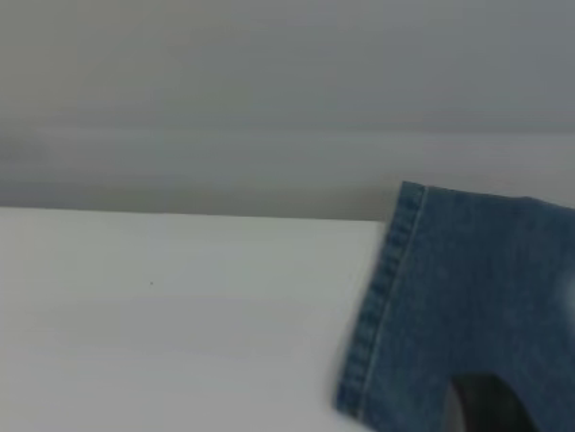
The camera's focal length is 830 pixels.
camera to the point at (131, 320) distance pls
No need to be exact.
about 0.52 m
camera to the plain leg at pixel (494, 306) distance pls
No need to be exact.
about 0.54 m
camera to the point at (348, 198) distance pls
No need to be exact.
about 0.64 m
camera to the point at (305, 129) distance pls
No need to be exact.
about 0.60 m
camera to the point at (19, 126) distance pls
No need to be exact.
about 0.59 m
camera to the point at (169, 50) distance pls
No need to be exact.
about 0.54 m
